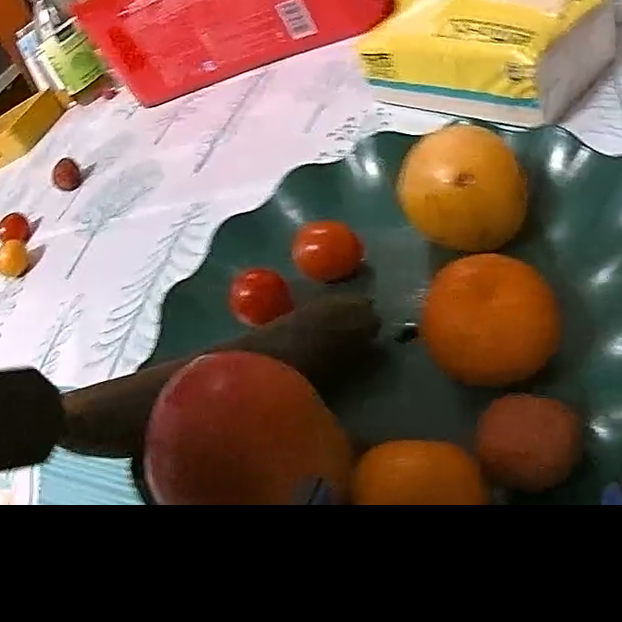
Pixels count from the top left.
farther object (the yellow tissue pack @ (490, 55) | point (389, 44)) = point (389, 44)
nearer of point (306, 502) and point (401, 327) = point (306, 502)
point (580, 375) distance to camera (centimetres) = 17.7
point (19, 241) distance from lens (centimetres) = 45.8
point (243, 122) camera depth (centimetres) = 45.0
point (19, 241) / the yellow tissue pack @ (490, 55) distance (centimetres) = 40.3
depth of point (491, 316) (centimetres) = 17.2
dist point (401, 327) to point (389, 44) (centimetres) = 19.4
